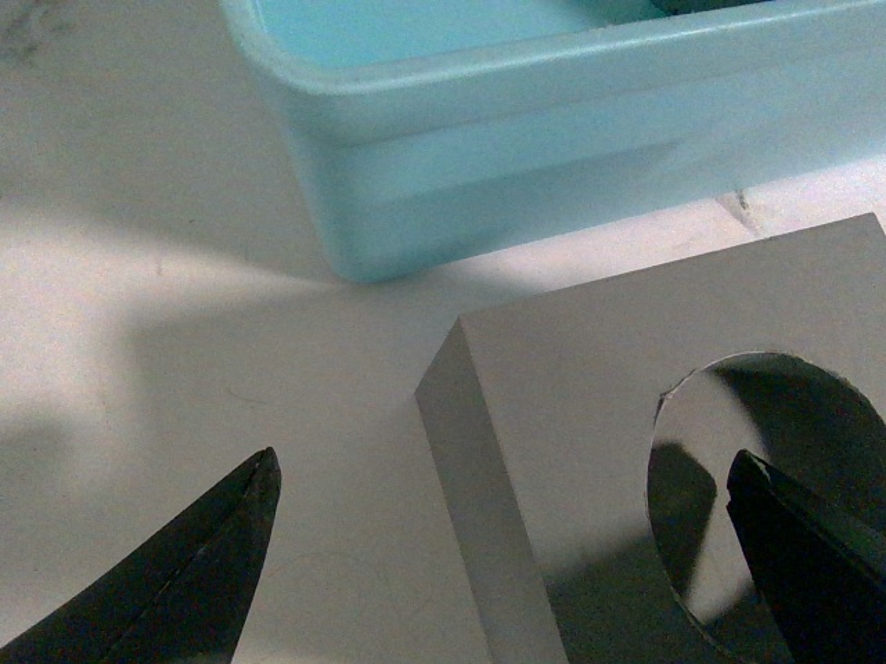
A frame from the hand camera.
What's the lateral misalignment of the large turquoise plastic bin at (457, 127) relative to the jaws?
0.6 cm to the left
Which side of the fingers is the box at (591, 408) on, and how far over?
1.5 cm to the right
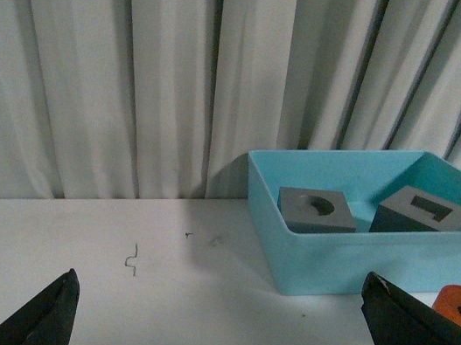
What's the lateral misalignment of the large turquoise plastic bin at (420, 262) relative to the jaws?
27.4 cm to the right
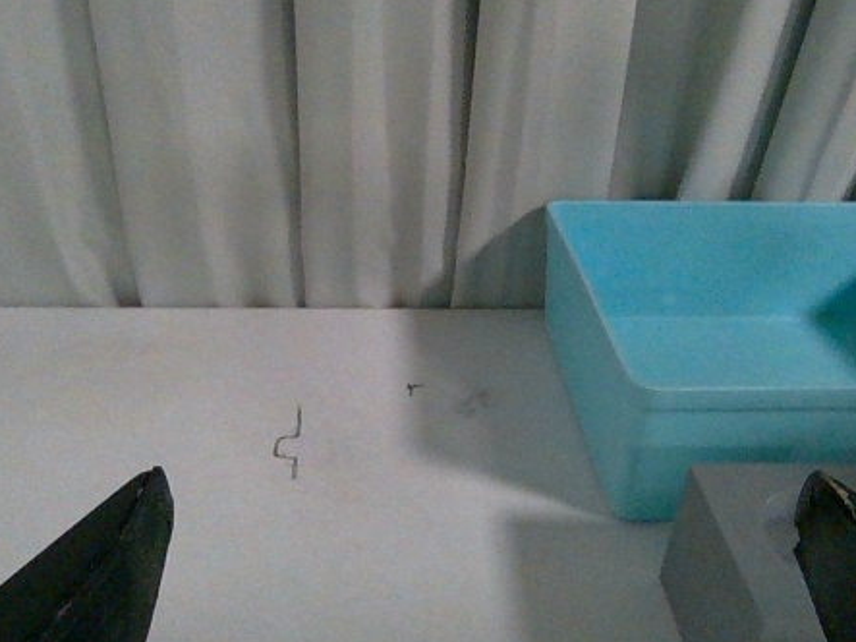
What's the lateral misalignment of the box at (731, 577) relative to the jaws?
13.1 cm to the right
